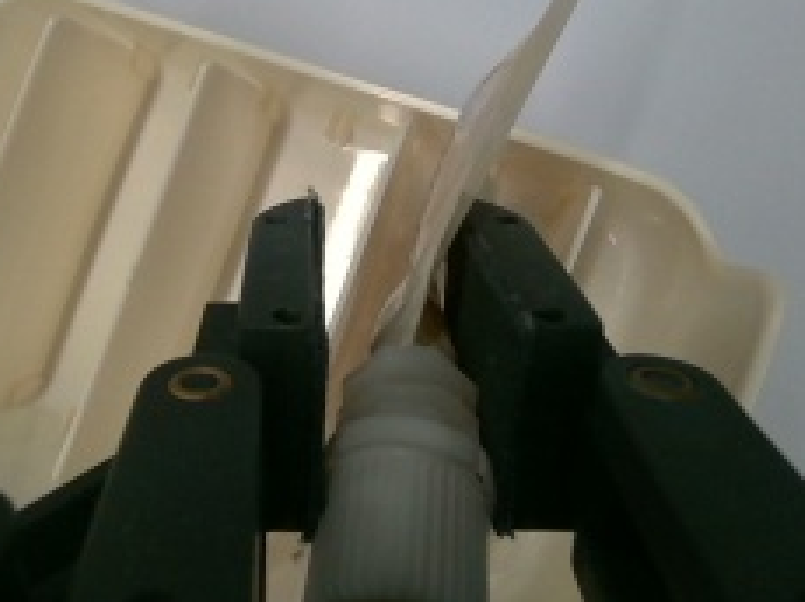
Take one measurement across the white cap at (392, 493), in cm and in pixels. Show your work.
Real size ~ 1.7 cm
Opposite edges: (330, 493), (488, 493)
Size in pixels = 488 - 330 = 158 px
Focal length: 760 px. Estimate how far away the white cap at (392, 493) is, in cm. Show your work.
Distance from the camera = focal length * real size / size in pixels = 760 * 1.7 / 158 = 8.2 cm
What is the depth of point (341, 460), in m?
0.083
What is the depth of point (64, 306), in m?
0.264
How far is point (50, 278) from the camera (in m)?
0.253
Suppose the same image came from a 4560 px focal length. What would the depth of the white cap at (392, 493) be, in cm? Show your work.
Distance from the camera = focal length * real size / size in pixels = 4560 * 1.7 / 158 = 49.1 cm
